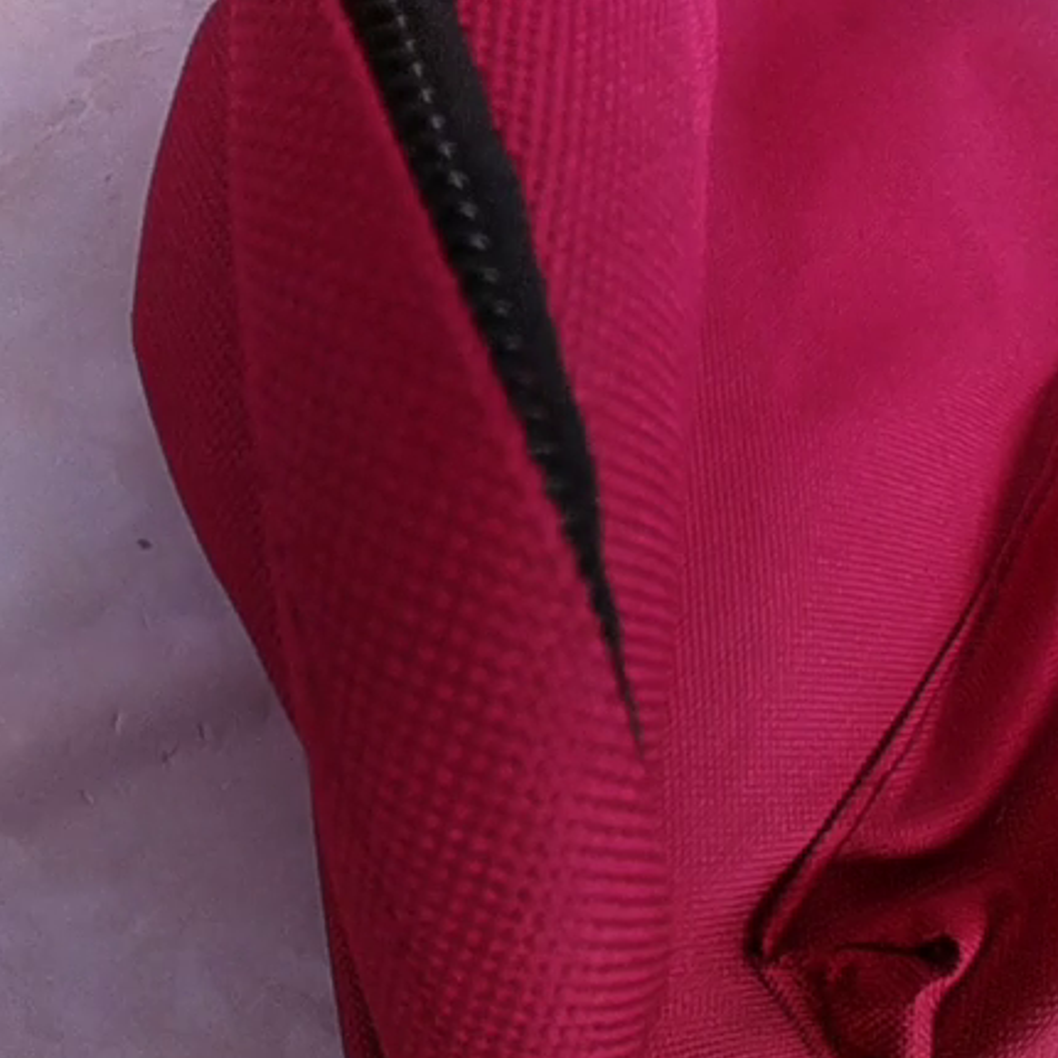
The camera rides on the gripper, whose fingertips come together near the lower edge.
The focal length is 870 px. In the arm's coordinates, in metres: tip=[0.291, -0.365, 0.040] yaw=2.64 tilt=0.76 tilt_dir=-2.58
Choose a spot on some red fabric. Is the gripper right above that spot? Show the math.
Red fabric: at (938, 879)
Spot straight below the gripper: (454, 963)
Gap right in the picture ≈ 0.055 m
Gap up in the picture ≈ 0.012 m
Picture right, in the arm's axes = (cos(yaw), sin(yaw)) = (cos(2.64), sin(2.64)) = (-0.877, 0.481)
Picture up, in the arm's axes = (-sin(yaw), cos(yaw)) = (-0.481, -0.877)
Move = gap right · picture right + gap up · picture up = 0.055 · (-0.877, 0.481) + 0.012 · (-0.481, -0.877) = (-0.054, 0.016) m
Target = tip + move = (0.291, -0.365) + (-0.054, 0.016) = (0.237, -0.349) m
Length of the move = √((-0.054)² + 0.016²) = 0.056 m
Lined up (within 0.02 m)? 0.056 ≥ 0.02, so no
